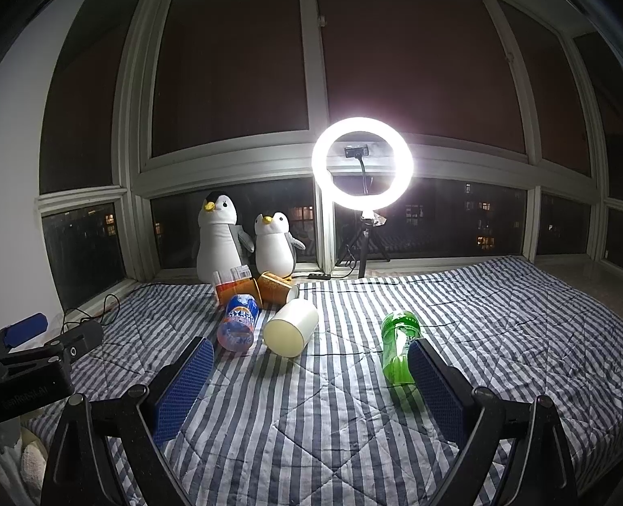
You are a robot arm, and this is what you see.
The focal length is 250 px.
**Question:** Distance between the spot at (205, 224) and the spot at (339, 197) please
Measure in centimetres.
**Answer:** 39.2 centimetres

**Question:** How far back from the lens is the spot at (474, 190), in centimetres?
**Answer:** 74.0 centimetres

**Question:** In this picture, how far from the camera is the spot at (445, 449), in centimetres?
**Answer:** 17.8 centimetres

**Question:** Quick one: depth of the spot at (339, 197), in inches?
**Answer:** 26.0 inches

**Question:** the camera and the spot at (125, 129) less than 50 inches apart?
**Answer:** yes

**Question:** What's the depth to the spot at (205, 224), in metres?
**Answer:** 0.684 metres

